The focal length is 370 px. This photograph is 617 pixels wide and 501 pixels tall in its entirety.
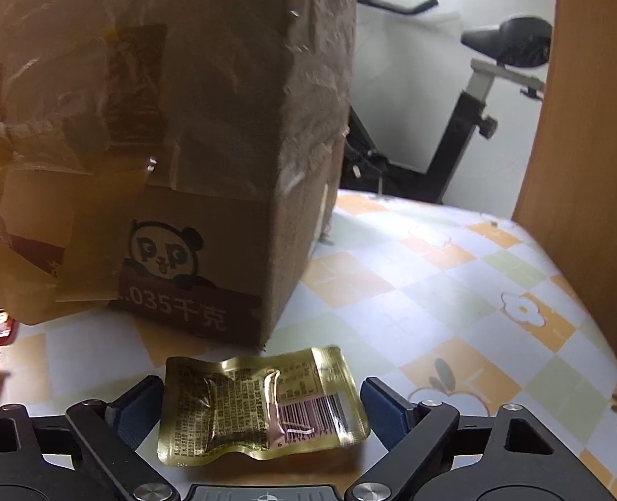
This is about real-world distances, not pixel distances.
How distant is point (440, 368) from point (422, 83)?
1.124 meters

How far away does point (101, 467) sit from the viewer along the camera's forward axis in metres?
0.054

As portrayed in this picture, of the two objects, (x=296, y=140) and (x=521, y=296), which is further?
(x=521, y=296)

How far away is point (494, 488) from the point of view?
5.2 cm

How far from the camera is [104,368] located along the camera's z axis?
160 mm

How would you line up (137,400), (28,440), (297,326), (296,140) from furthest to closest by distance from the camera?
(297,326), (296,140), (137,400), (28,440)

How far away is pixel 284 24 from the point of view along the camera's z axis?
4.47 inches

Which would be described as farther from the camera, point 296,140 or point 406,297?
point 406,297

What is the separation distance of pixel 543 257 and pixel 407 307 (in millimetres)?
230

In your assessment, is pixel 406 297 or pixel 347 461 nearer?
pixel 347 461

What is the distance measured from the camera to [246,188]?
0.472 ft

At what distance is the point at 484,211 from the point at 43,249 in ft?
3.616

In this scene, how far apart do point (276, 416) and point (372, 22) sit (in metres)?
1.364

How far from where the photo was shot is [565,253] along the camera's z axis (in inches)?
15.88

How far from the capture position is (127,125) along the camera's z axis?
5.36 inches

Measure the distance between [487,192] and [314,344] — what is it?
100.4 centimetres

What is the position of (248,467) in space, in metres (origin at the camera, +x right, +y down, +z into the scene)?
(-0.022, 0.084, 0.125)

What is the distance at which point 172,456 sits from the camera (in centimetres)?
11.4

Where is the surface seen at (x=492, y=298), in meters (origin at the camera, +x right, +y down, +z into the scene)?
(0.143, 0.033, 0.260)

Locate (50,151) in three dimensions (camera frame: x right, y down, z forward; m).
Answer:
(-0.125, -0.054, 0.148)

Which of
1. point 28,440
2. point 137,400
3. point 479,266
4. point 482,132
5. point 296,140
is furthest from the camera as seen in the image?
point 482,132

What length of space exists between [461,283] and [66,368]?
10.75 inches

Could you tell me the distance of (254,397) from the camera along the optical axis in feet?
0.431
